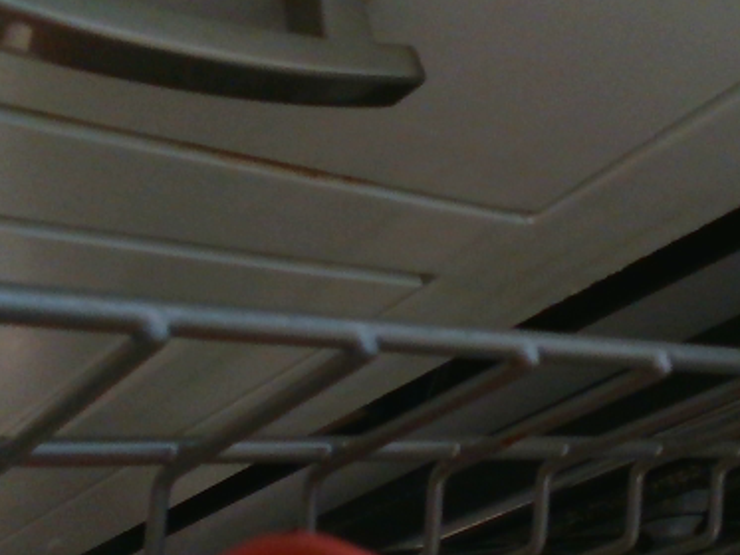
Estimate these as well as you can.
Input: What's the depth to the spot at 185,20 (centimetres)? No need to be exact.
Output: approximately 20 centimetres
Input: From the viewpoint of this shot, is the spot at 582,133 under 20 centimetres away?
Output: no
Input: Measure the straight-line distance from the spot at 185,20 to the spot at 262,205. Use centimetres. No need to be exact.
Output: approximately 12 centimetres
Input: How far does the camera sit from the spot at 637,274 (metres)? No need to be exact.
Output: approximately 0.43 metres
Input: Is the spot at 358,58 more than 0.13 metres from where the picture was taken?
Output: yes
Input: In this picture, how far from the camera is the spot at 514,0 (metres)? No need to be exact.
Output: approximately 0.25 metres
